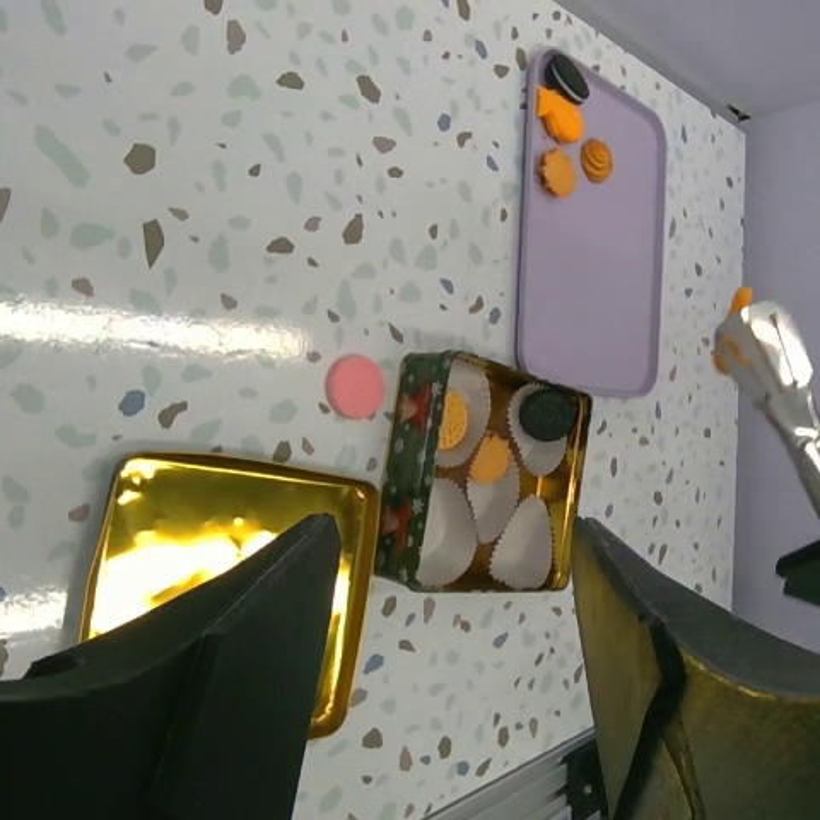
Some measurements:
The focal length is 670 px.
In the camera image, which way does the gripper travel when it goes straight from the pink cookie at pixel (x=354, y=380) over to the square gold tin lid at pixel (x=188, y=516): left or right?
left
Which of the two gets the smaller horizontal pixel coordinate, the pink cookie at pixel (x=354, y=380) or the square gold tin lid at pixel (x=188, y=516)?
the square gold tin lid
